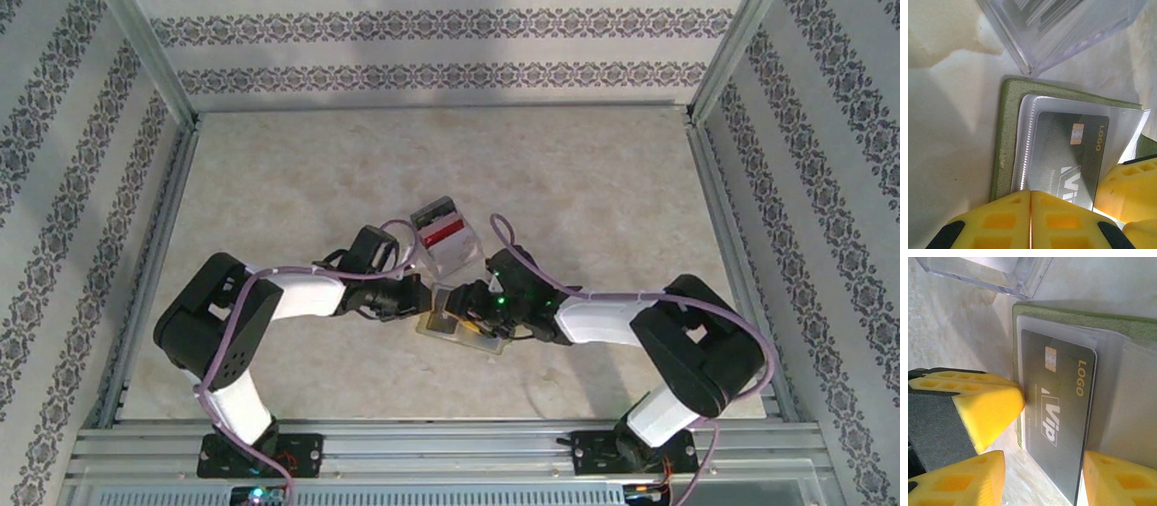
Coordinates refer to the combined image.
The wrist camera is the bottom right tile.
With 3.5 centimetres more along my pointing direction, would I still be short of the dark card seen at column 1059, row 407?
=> no
